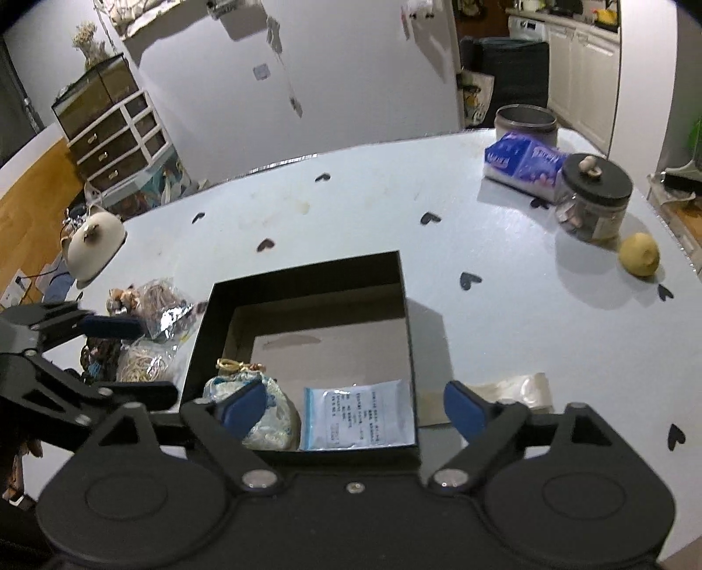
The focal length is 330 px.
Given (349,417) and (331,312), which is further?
(331,312)

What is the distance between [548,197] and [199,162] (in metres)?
1.30

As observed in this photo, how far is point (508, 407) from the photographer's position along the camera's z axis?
0.280 ft

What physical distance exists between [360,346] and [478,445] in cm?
25.3

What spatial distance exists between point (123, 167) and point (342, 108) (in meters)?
0.85

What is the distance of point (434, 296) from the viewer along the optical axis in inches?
13.25

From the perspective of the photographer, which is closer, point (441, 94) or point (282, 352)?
point (282, 352)

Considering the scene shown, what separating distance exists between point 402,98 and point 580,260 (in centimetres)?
97.7

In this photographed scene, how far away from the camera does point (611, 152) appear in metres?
1.34

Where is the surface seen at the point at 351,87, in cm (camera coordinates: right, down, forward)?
(-2.2, -76.4, 96.9)

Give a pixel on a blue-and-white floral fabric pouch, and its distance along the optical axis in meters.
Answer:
[278,416], 0.267 meters

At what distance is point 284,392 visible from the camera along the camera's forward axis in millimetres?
304

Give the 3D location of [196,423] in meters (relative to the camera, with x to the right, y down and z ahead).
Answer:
(-0.041, 0.031, 0.073)

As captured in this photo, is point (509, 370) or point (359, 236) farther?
point (359, 236)

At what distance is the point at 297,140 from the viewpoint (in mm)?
1130

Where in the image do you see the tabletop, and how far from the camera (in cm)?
(505, 307), 30.7 cm

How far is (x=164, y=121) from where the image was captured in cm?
99.6

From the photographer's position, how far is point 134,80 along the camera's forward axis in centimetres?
80.6

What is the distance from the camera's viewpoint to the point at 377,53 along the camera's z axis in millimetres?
861
